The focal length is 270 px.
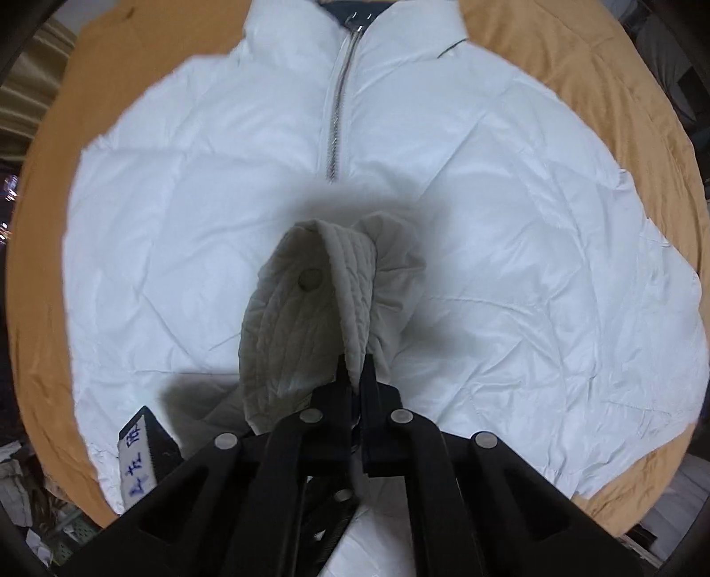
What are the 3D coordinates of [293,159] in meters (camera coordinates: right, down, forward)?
(-0.040, -0.093, 0.171)

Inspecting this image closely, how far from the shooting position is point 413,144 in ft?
0.532

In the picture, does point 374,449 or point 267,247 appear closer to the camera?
point 374,449

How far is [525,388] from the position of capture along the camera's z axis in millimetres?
154

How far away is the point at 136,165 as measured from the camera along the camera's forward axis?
16.8cm

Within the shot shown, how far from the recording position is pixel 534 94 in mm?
144

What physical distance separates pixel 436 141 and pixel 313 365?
0.532 feet

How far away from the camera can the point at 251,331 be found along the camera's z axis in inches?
5.07

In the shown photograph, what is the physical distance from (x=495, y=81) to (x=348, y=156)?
14.5 centimetres

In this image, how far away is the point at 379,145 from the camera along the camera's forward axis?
0.165 meters

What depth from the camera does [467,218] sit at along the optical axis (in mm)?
161

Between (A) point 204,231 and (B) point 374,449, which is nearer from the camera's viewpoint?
(B) point 374,449

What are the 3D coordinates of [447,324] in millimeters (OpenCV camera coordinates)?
(61, 20, 165)

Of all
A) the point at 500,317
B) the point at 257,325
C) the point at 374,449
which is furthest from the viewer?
the point at 500,317

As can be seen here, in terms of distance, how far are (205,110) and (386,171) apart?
0.161 metres

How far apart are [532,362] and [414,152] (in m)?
0.165

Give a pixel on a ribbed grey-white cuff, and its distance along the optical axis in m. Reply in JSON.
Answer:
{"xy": [320, 284], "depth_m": 0.135}

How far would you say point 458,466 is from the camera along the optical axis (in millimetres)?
62
